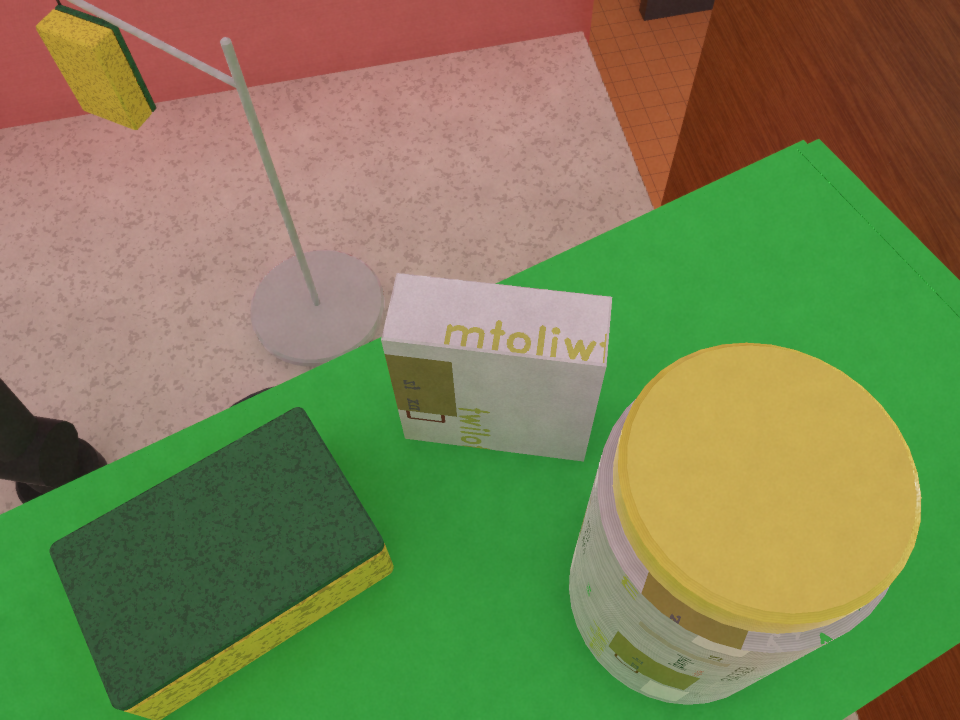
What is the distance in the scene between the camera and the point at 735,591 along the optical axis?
0.194 metres

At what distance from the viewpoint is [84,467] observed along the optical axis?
0.849 m

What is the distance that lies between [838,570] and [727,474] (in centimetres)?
3.2

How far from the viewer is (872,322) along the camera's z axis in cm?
37.7

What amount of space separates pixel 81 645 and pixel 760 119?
1080 millimetres

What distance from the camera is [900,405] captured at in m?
0.357

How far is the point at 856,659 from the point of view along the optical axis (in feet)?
1.014

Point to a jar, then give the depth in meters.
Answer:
(739, 522), 0.202 meters

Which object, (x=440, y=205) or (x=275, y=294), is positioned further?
(x=440, y=205)

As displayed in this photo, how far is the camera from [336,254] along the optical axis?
3.264 feet

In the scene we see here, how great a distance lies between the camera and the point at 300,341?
3.081 ft

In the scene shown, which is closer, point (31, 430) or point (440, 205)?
point (31, 430)

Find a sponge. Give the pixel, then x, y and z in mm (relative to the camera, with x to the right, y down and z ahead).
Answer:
[218,565], at (-90, 71, 293)

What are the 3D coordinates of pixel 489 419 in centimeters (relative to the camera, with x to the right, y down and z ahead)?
(0.4, 2.3, 32.4)

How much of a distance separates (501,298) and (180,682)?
0.551 ft

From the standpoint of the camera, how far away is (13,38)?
39.82 inches

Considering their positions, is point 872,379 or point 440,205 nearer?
point 872,379

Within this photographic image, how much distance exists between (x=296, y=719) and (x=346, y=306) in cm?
68.9

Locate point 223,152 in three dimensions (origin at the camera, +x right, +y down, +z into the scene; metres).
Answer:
(-0.331, -0.268, 1.093)
